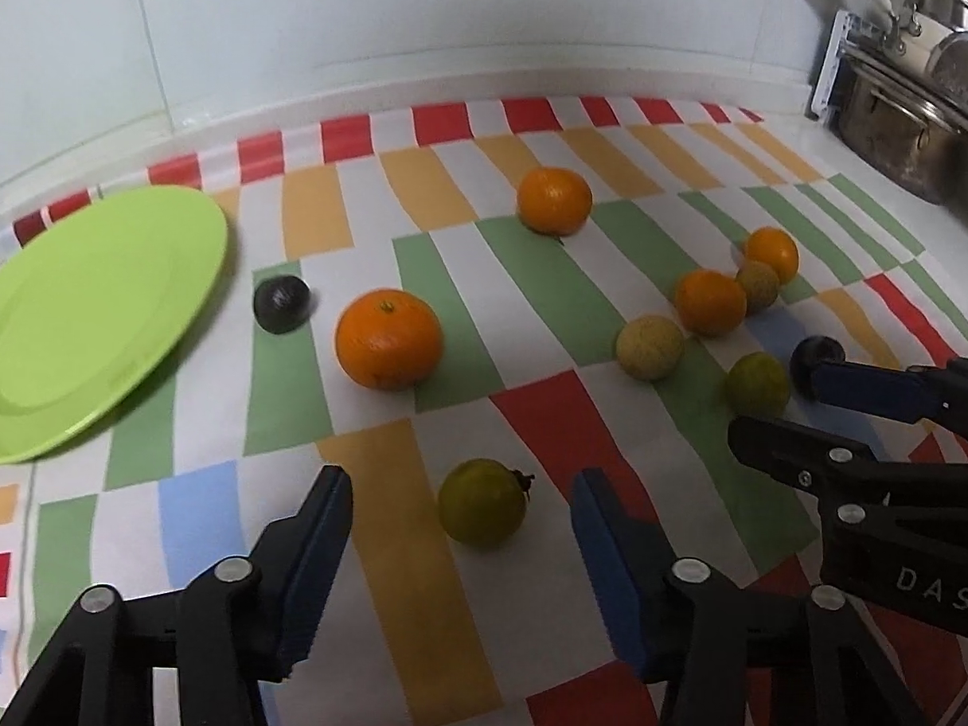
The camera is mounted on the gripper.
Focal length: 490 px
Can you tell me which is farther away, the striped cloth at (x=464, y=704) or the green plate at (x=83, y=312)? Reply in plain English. Between the striped cloth at (x=464, y=704) and the green plate at (x=83, y=312), the one lying at greater depth is the green plate.
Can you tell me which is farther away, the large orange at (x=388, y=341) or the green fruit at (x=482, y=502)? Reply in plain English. Between the large orange at (x=388, y=341) and the green fruit at (x=482, y=502), the one lying at greater depth is the large orange.
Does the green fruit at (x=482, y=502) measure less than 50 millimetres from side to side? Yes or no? Yes
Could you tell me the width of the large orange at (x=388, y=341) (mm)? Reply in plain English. The large orange at (x=388, y=341) is roughly 41 millimetres across.
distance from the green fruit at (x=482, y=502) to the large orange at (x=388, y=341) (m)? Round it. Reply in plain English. The estimated distance from the large orange at (x=388, y=341) to the green fruit at (x=482, y=502) is 0.07 metres.
